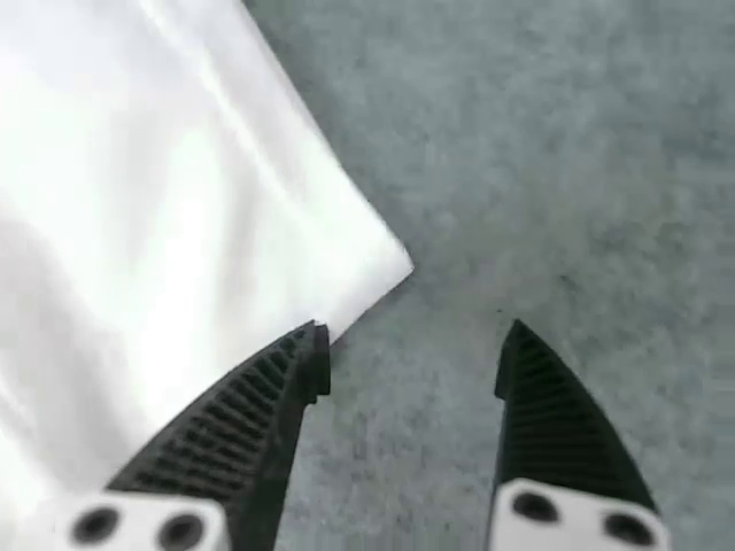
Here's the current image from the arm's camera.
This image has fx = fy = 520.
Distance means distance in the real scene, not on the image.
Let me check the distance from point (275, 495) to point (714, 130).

12.9 centimeters

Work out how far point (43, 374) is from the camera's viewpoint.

14.8 centimeters

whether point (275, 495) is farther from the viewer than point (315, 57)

no

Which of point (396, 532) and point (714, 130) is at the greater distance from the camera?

point (396, 532)

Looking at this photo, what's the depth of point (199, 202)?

13.1 centimeters

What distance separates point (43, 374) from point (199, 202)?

7.0 centimeters

